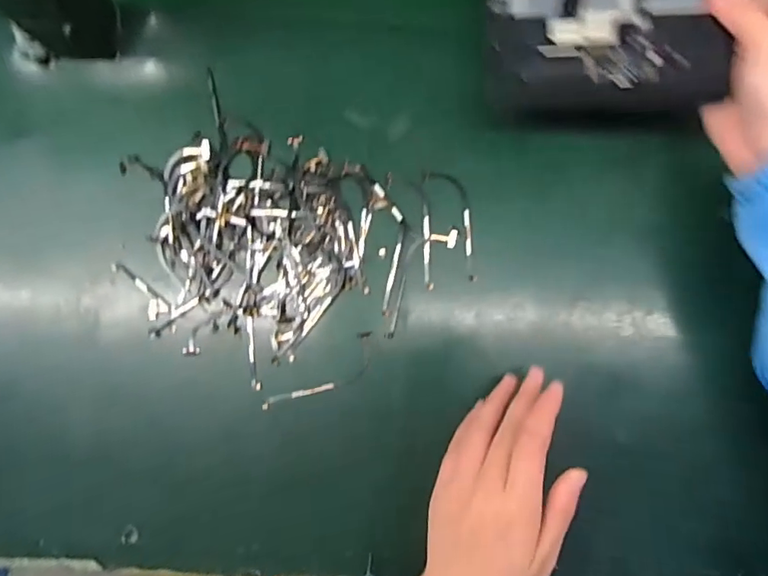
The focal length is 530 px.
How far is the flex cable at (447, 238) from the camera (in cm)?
37.9
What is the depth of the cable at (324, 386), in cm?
36.9
